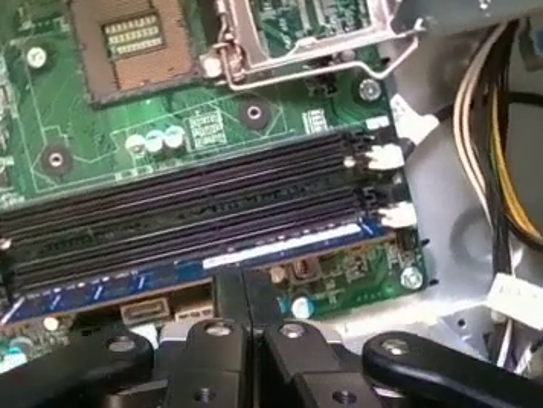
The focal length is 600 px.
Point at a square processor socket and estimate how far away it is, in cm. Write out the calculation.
Pixel: (128, 25)
Edge pixels: (81, 50), (185, 24)
Span in pixels = sqrt((185 - 81)**2 + (50 - 24)**2) = 107 px
Actual span ~ 3.9 cm
Depth = focal length * actual span / span in pixels = 600 * 3.9 / 107 = 21.9 cm
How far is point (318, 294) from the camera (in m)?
0.227
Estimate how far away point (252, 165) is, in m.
0.219
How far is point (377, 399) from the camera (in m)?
0.089
